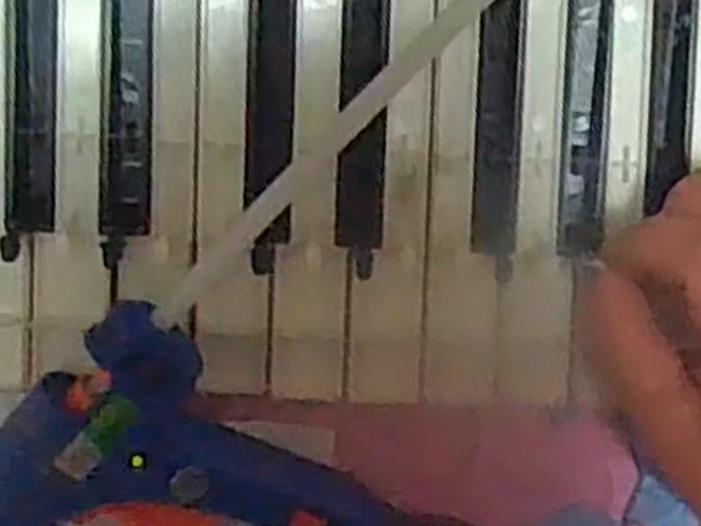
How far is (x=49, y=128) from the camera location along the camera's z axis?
1.077 feet

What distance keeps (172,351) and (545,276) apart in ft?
0.38

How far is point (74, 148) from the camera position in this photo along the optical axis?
329 millimetres

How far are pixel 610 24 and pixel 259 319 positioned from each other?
14.2 cm

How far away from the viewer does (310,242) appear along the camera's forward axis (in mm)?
335

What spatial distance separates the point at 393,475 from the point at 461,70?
132 mm

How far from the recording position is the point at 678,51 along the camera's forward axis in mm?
333

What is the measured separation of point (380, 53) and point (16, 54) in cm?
10.8

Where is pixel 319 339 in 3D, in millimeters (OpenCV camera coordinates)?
(-10, 23, 340)

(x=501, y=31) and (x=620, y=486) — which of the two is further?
(x=620, y=486)

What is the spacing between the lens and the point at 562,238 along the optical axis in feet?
1.11

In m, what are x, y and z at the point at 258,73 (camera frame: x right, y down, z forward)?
(-0.028, -0.057, 0.328)

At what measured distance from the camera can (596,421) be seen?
36.2cm

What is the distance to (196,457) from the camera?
325mm

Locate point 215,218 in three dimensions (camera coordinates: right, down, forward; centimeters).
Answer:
(-4.1, -1.4, 33.3)

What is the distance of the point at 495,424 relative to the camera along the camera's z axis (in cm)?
36.3

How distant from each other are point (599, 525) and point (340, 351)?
0.353 ft

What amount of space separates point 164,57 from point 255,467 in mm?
126

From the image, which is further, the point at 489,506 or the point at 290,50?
the point at 489,506

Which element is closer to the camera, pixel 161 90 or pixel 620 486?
pixel 161 90

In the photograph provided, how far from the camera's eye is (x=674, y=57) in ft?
1.09
